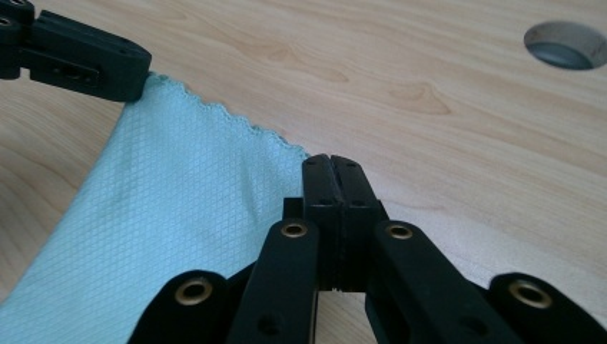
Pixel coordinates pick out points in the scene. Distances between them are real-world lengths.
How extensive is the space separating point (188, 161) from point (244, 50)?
0.135 m

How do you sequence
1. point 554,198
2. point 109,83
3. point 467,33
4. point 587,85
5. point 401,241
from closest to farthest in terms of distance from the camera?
1. point 401,241
2. point 109,83
3. point 554,198
4. point 587,85
5. point 467,33

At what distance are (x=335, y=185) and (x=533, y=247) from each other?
0.375 ft

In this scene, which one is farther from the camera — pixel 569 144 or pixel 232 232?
pixel 569 144

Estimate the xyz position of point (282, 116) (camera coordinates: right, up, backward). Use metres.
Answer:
(-0.013, 0.035, -0.200)

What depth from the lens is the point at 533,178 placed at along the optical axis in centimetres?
15.9

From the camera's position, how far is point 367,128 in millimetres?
187

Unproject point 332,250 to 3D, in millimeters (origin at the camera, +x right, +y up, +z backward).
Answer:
(8, -20, -80)

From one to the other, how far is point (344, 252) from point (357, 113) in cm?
13.0

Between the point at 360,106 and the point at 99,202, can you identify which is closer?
the point at 99,202

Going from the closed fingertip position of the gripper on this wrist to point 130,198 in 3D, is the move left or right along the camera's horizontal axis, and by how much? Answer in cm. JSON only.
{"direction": "left", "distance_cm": 8.6}

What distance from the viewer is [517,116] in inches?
7.06

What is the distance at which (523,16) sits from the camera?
0.222m

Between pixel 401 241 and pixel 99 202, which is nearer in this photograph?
pixel 401 241

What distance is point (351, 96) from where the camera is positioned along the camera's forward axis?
0.202m

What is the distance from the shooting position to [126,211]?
13.8 cm

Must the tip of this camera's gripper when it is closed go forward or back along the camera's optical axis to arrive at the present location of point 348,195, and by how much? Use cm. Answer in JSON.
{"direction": "back", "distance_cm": 2.9}

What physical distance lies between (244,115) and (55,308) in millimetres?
139

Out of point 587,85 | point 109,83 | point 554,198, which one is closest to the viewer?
point 109,83

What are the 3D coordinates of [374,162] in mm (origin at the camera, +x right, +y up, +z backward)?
(40, 5, -175)

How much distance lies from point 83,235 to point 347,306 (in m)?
0.120

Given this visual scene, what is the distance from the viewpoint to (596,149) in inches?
6.43

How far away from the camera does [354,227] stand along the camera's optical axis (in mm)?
78

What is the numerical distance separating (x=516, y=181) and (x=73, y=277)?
0.215 m

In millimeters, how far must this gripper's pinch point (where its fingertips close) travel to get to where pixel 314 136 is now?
81

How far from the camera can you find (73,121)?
221 mm

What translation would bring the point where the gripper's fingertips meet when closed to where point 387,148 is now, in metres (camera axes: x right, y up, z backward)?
(0.040, 0.020, -0.066)
